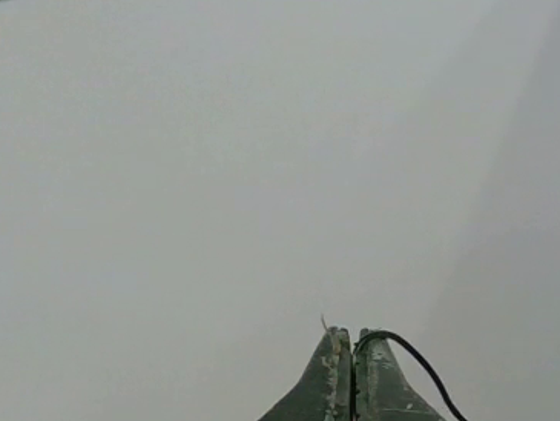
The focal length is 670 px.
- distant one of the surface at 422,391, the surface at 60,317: the surface at 422,391
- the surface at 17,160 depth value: 0.696 m
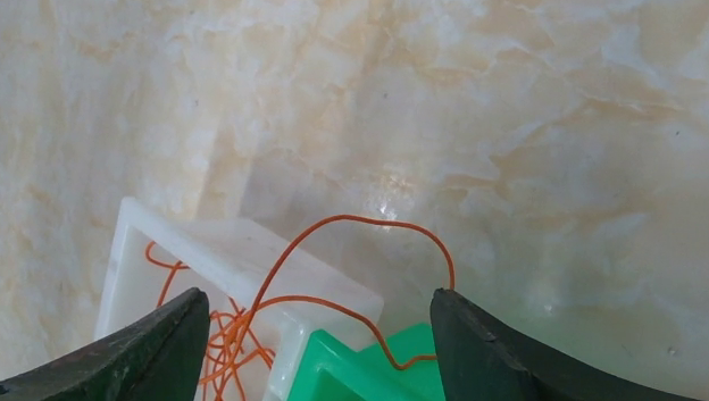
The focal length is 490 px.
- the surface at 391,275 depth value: 0.238 m
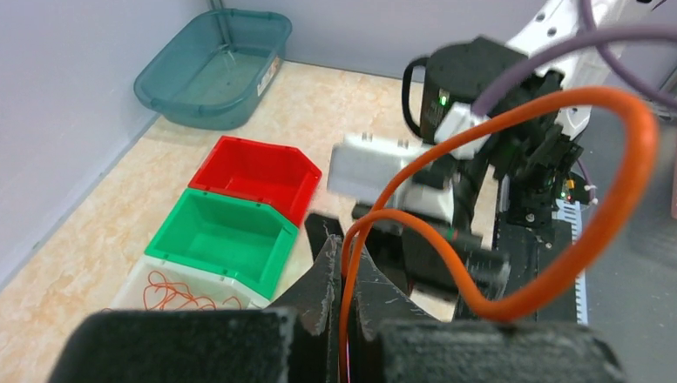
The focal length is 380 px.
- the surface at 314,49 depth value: 0.950 m
